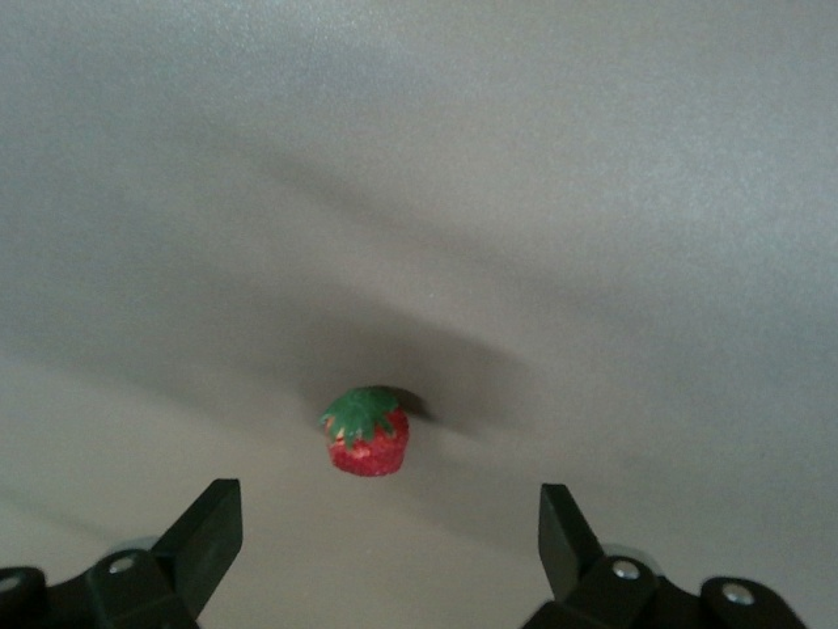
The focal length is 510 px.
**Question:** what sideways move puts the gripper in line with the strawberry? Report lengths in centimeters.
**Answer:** left 1.0

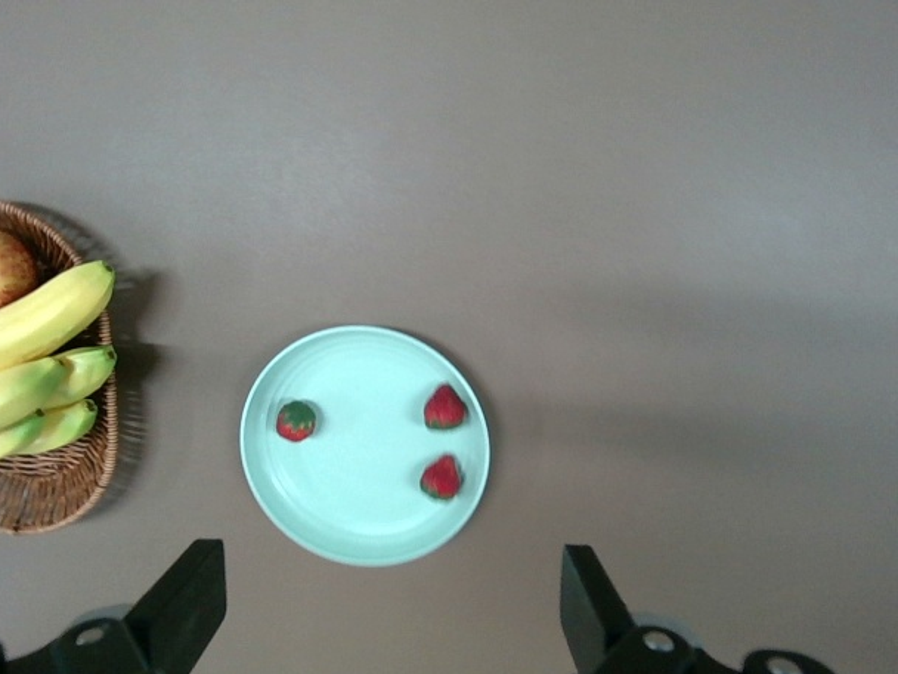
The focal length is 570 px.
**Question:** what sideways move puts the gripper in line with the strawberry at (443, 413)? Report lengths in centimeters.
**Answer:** right 2.0

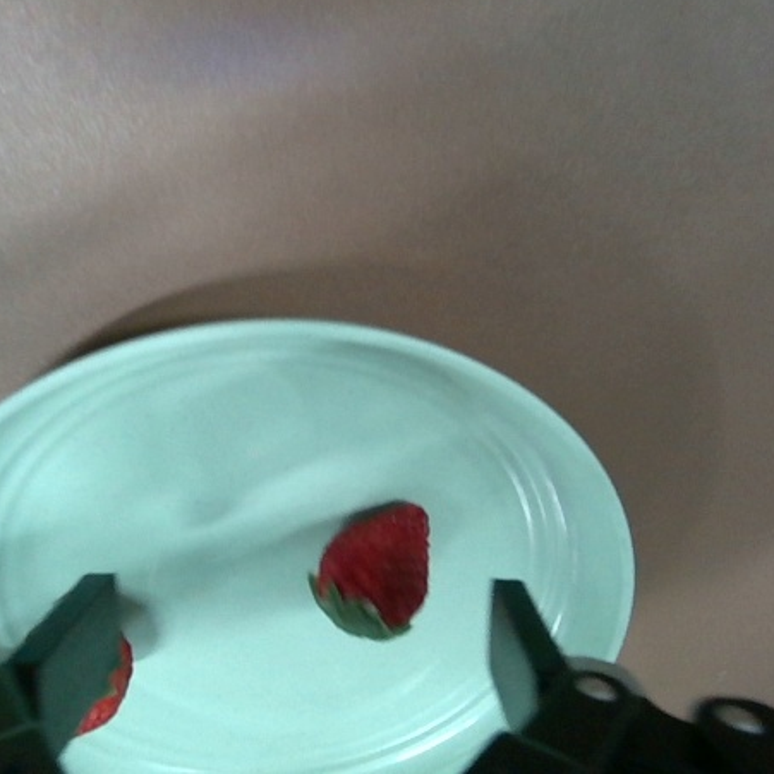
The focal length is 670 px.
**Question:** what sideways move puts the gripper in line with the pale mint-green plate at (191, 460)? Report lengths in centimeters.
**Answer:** left 3.0

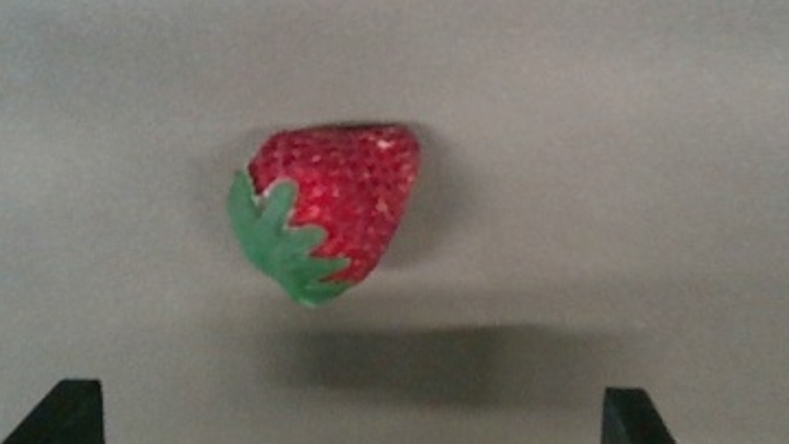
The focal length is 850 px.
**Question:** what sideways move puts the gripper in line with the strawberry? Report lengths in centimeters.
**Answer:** left 0.5

